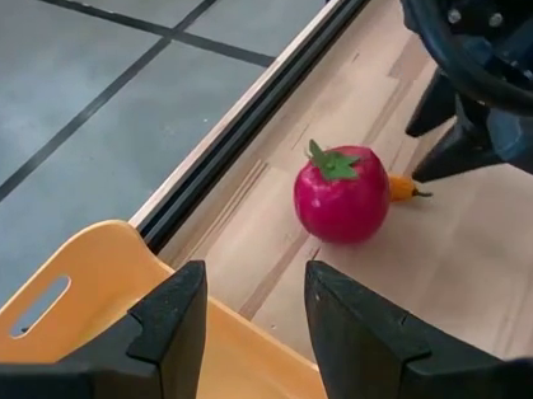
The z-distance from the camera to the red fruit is 26.3 centimeters.
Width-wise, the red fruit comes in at 6.2 centimeters.
